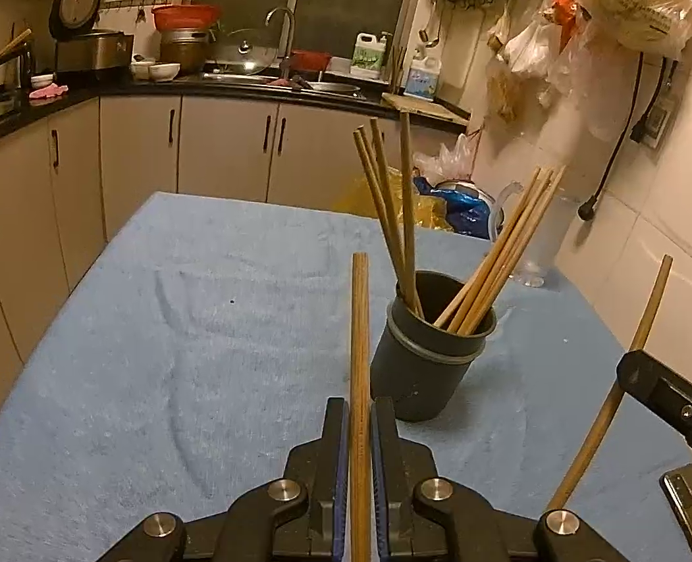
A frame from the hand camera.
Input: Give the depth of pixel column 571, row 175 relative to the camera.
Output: 81cm
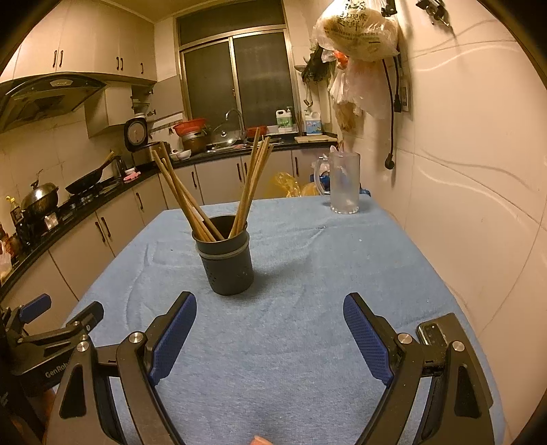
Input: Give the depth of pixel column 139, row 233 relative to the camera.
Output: 53cm
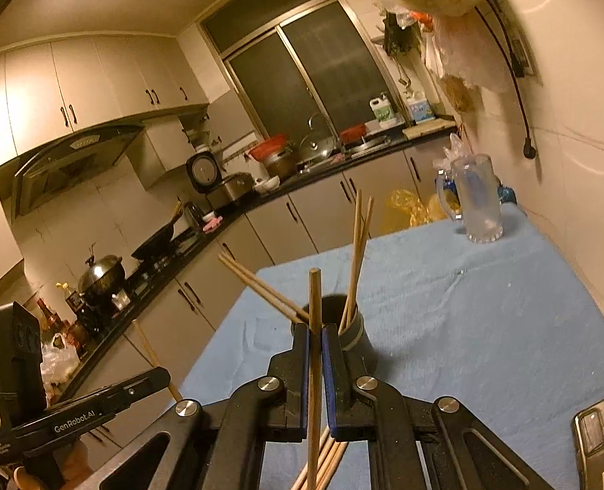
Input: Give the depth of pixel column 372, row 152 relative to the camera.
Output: 134cm
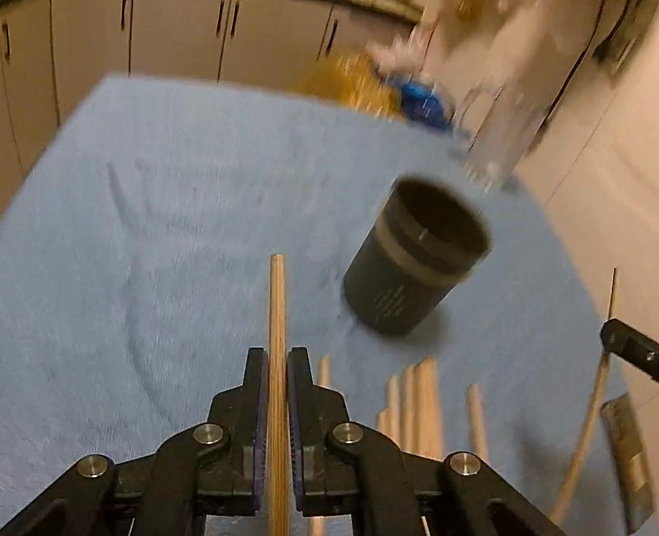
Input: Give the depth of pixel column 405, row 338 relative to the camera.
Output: 28cm
